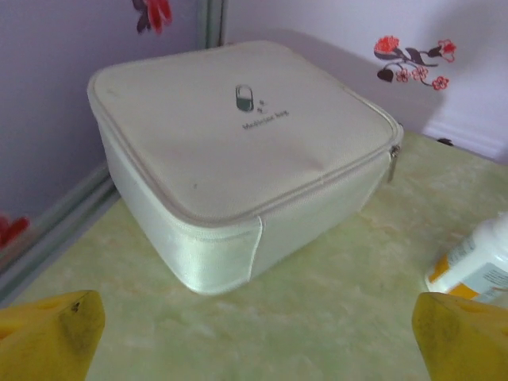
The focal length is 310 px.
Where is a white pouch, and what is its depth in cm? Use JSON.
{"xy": [237, 159], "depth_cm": 24.6}
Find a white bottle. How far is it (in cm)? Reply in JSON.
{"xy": [476, 269], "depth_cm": 24.9}
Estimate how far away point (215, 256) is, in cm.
22.3
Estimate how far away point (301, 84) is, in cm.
33.8
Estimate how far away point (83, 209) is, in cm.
32.1
